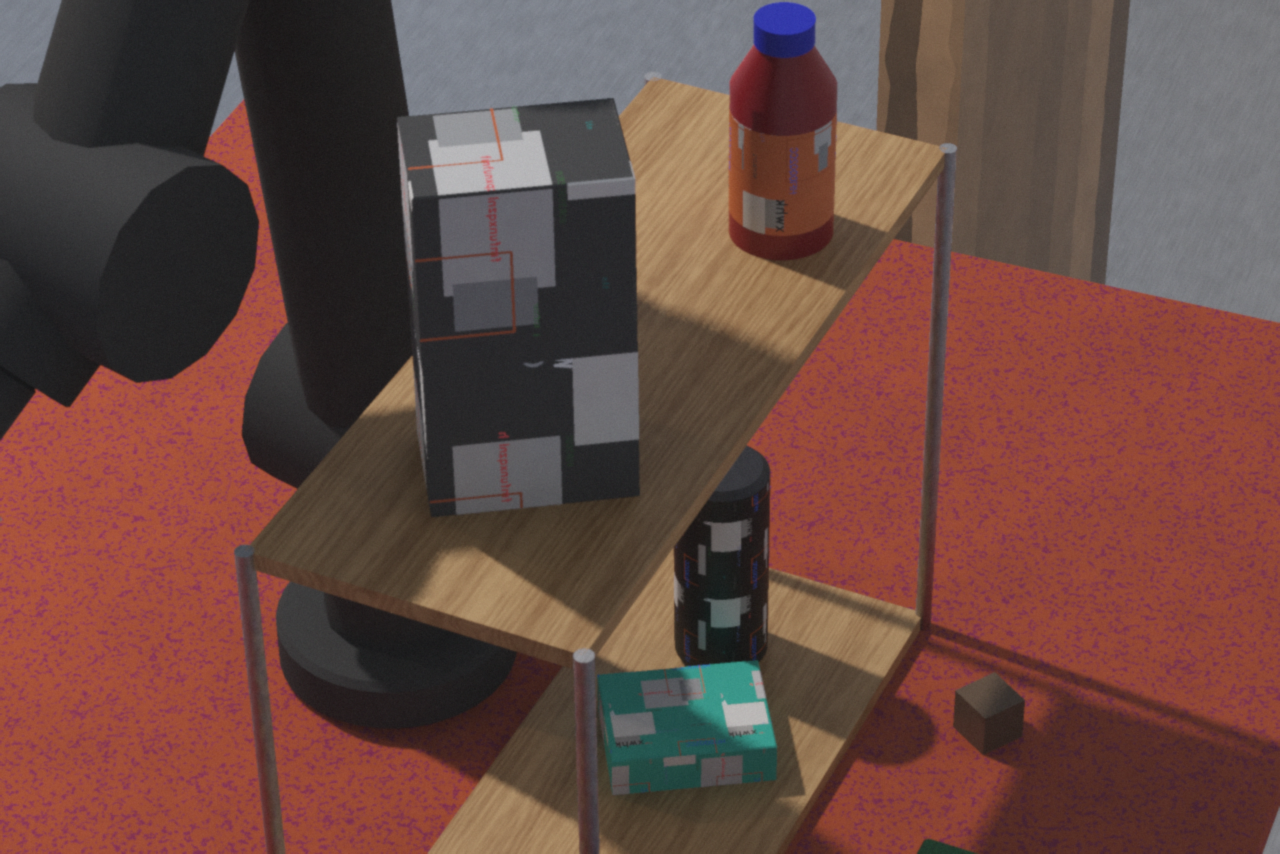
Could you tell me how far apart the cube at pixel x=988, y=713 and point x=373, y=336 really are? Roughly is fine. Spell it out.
forty centimetres
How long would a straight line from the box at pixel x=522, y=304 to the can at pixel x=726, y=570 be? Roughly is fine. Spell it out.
forty-three centimetres
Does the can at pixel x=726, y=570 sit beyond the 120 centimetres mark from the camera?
yep
